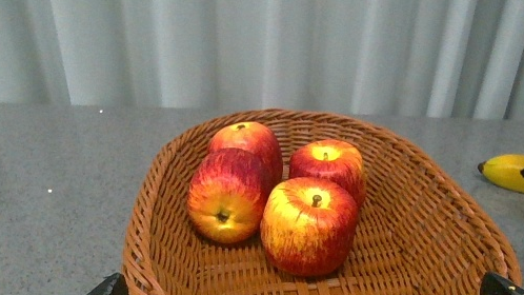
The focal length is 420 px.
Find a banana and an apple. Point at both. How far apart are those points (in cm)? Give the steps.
Banana: at (504, 169), depth ≈ 45.0 cm
Apple: at (309, 217), depth ≈ 27.7 cm
Difference in the image plane ≈ 23.5 cm
Depth difference = 45.0 − 27.7 = 17.3 cm
Distance = √(difference in the image plane² + depth difference²) = √(23.5² + 17.3²) = 29.2 cm
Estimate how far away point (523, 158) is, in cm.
45.0
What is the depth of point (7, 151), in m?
0.523
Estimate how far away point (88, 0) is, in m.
0.610
